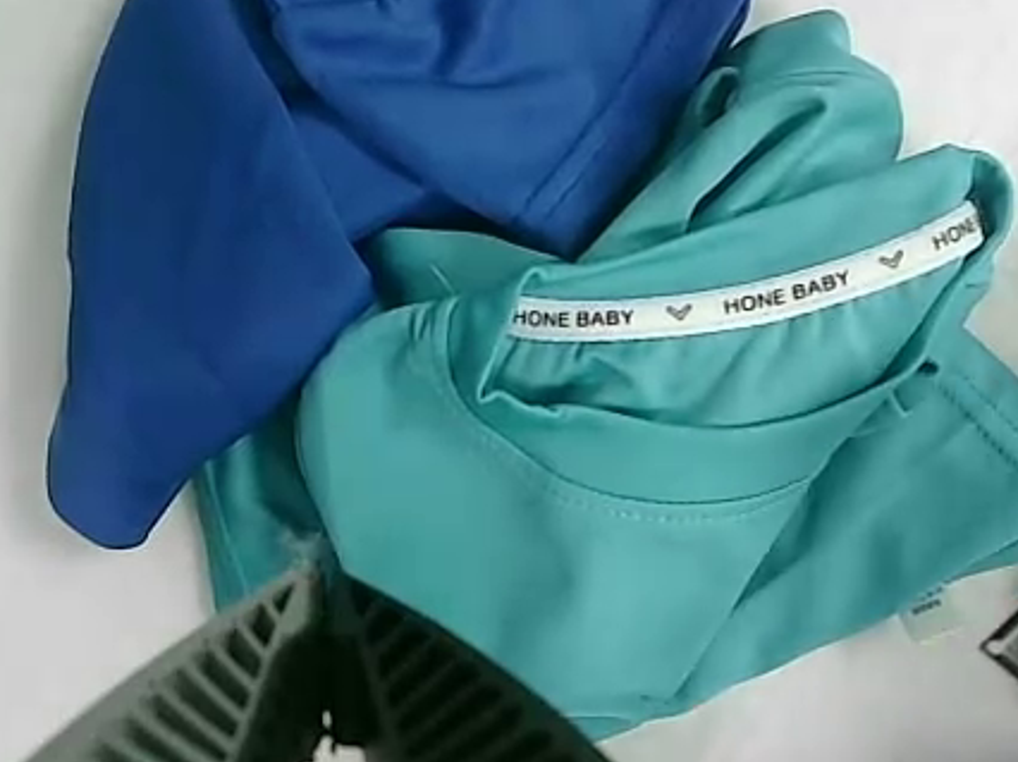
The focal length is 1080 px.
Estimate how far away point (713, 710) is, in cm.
28.9
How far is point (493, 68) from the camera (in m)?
0.283
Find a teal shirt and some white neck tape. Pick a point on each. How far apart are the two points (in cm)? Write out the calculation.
Teal shirt: at (655, 495), depth ≈ 25.0 cm
White neck tape: at (751, 304), depth ≈ 24.5 cm
Gap in the image plane ≈ 4.8 cm
Depth gap = 25.0 − 24.5 = 0.5 cm
Total distance = √(gap in the image plane² + depth gap²) = √(4.8² + 0.5²) = 4.8 cm
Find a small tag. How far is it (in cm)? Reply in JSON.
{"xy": [930, 615], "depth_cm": 27.3}
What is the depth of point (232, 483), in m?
0.309
